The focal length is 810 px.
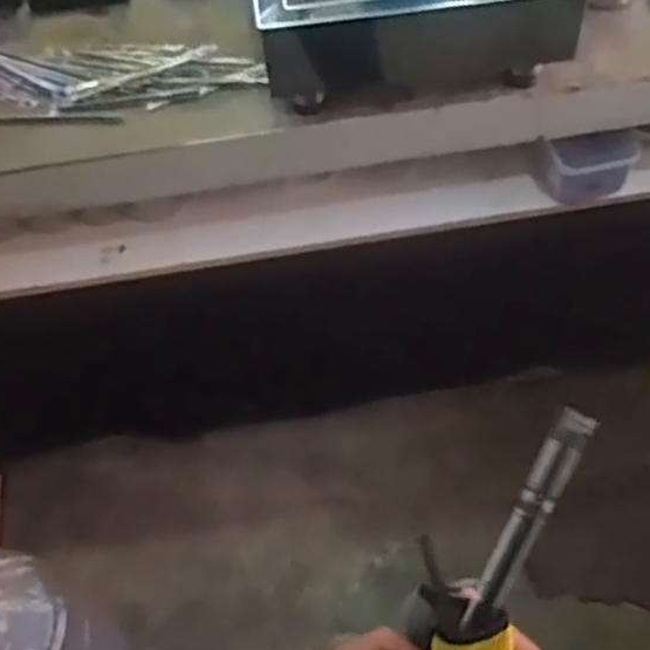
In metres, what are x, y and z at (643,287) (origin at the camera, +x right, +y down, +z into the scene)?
(0.743, -0.083, 1.847)

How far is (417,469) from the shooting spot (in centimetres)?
179.4

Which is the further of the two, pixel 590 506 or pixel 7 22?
pixel 590 506

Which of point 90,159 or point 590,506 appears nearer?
point 90,159

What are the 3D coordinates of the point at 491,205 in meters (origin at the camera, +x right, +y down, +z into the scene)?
(0.285, -0.198, 1.376)

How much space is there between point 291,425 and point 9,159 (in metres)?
0.905

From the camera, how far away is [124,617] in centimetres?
165.3

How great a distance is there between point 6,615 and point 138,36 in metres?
0.894

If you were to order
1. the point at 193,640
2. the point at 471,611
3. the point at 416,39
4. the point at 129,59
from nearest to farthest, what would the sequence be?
1. the point at 471,611
2. the point at 416,39
3. the point at 129,59
4. the point at 193,640

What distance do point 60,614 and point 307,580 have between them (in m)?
0.533

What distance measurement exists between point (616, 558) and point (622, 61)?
3.327ft

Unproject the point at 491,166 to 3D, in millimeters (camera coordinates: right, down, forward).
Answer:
(292, -270, 1415)

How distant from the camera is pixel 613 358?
189.6cm

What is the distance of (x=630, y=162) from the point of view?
130.2 cm

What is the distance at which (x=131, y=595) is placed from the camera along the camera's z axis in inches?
65.67

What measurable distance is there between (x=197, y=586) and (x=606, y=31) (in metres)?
1.288

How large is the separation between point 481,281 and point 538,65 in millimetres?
837

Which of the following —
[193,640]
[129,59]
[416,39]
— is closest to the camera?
[416,39]

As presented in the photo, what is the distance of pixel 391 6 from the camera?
1045mm

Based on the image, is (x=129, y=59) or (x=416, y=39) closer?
(x=416, y=39)

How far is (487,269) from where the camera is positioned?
1905 millimetres

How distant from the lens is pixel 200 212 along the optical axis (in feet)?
4.662

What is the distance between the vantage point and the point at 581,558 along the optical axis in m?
1.667
